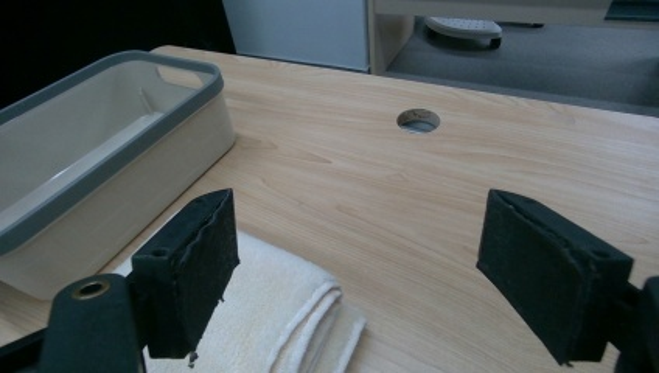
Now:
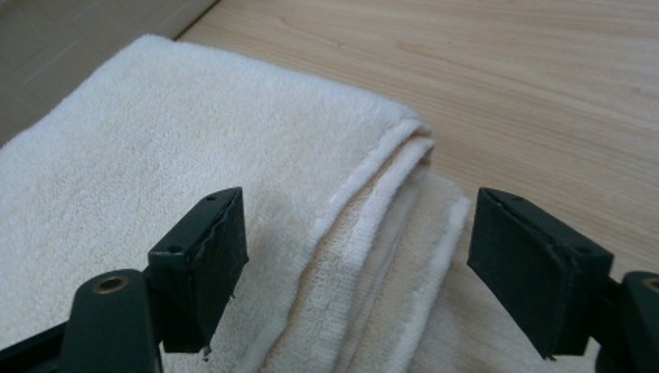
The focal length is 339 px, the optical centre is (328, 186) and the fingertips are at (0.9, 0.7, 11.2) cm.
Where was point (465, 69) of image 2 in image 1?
[375, 227]
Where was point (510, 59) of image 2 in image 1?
[402, 222]
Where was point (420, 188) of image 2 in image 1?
[335, 315]
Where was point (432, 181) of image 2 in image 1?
[345, 308]
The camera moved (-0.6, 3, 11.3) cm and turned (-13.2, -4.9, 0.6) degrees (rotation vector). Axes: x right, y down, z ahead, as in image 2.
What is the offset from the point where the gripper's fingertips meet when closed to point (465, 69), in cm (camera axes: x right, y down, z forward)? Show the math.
In image 1: (375, 227)
Lens distortion: small
With the camera's turn undone = (375, 227) rotated by (13.2, 4.9, -0.6) degrees = (405, 148)
Disparity in y = 148 − 69 = 79 px
Pixels from centre = 148 − 186 = -38 px
Depth = (focal length × move down − pixels from centre × move ahead) / disparity = (339 × 3 − (-38) × 11.3) / 79 = (1017 − (-429.4)) / 79 = 1446.4 / 79 = 18.3 cm
Right of the camera = (x − centre x) × depth / focal length = (465 − 328) × 18.3 / 339 = 7.4 cm
Down from the camera = (y − centre y) × depth / focal length = (69 − 186) × 18.3 / 339 = -6.3 cm
Offset = (right, down, depth) − fingertips = (7.4, -6.3, 18.3) − (0.9, 0.7, 11.2) = (6.5, -7.0, 7.1) cm
Is that point where the fingertips would close? no
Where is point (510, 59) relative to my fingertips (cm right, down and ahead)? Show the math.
In image 1: (402, 222)
Lens distortion: small
With the camera's turn undone = (402, 222) rotated by (13.2, 4.9, -0.6) degrees = (433, 142)
Disparity in y = 142 − 59 = 83 px
Pixels from centre = 142 − 186 = -44 px
Depth = (focal length × move down − pixels from centre × move ahead) / disparity = (339 × 3 − (-44) × 11.3) / 83 = (1017 − (-497.2)) / 83 = 1514.2 / 83 = 18.2 cm
Right of the camera = (x − centre x) × depth / focal length = (510 − 328) × 18.2 / 339 = 9.8 cm
Down from the camera = (y − centre y) × depth / focal length = (59 − 186) × 18.2 / 339 = -6.8 cm
Offset = (right, down, depth) − fingertips = (9.8, -6.8, 18.2) − (0.9, 0.7, 11.2) = (8.9, -7.5, 7.0) cm
Is that point where the fingertips would close? no
